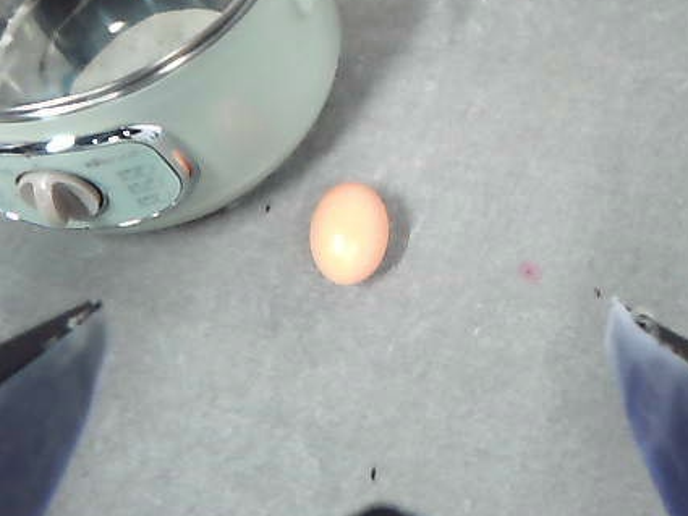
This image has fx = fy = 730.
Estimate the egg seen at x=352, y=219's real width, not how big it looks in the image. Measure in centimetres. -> approx. 4.3 cm
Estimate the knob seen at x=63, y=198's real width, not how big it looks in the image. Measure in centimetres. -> approx. 3.6 cm
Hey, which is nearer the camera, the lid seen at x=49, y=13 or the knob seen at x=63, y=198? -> the knob
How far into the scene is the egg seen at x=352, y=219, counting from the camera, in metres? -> approx. 0.389 m
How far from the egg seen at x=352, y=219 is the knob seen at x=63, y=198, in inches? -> approx. 5.7 in
